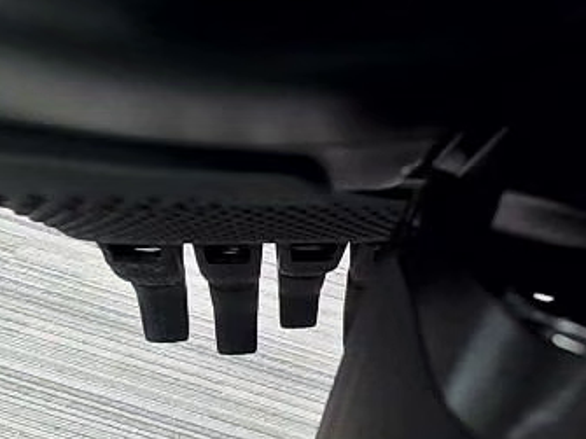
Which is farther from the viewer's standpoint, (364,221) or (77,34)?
(364,221)

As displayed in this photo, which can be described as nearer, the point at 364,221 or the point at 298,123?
the point at 298,123

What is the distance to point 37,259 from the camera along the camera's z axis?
718 mm

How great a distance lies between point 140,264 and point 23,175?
0.186 ft

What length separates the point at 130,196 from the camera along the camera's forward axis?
0.076 m

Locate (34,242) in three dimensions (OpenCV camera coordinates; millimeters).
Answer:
(-353, 33, 734)

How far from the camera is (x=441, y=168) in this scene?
0.214 ft

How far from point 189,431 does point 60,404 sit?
154mm

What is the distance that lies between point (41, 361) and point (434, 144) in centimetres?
67.9

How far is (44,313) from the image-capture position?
671mm

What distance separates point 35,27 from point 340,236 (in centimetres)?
5.2

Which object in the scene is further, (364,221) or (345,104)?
(364,221)

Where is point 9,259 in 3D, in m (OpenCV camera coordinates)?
(-0.376, 0.055, 0.712)

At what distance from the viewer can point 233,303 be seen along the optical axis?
0.174 m

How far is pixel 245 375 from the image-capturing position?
2.161ft

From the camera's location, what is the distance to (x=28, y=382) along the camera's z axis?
61.5cm

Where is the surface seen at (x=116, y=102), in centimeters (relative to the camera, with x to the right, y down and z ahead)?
(-1.9, -1.2, 6.0)

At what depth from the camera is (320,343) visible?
2.304 ft

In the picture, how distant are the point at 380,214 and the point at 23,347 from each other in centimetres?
67.7

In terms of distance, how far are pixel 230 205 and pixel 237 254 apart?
0.044 m

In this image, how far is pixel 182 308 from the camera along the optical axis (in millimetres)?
164

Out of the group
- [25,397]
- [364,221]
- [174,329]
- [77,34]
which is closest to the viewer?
[77,34]

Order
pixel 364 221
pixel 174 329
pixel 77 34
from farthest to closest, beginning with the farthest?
pixel 174 329
pixel 364 221
pixel 77 34
